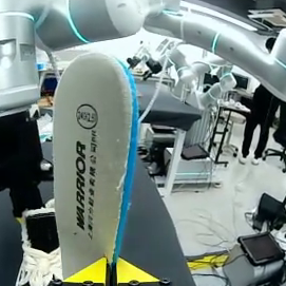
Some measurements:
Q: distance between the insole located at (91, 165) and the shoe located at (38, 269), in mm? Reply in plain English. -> The actual distance between the insole located at (91, 165) and the shoe located at (38, 269) is close to 241 millimeters.
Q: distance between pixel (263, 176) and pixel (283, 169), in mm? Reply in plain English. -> The actual distance between pixel (263, 176) and pixel (283, 169) is close to 694 millimeters.
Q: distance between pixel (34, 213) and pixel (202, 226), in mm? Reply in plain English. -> The actual distance between pixel (34, 213) and pixel (202, 226) is close to 1553 millimeters.
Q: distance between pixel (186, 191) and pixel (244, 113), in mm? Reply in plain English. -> The actual distance between pixel (186, 191) and pixel (244, 113) is close to 1229 millimeters.
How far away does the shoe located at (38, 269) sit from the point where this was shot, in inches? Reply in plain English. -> The shoe located at (38, 269) has a depth from the camera of 9.5 inches.
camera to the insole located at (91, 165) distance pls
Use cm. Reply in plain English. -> From the viewpoint of this photo, the insole located at (91, 165) is 10.2 centimeters away.
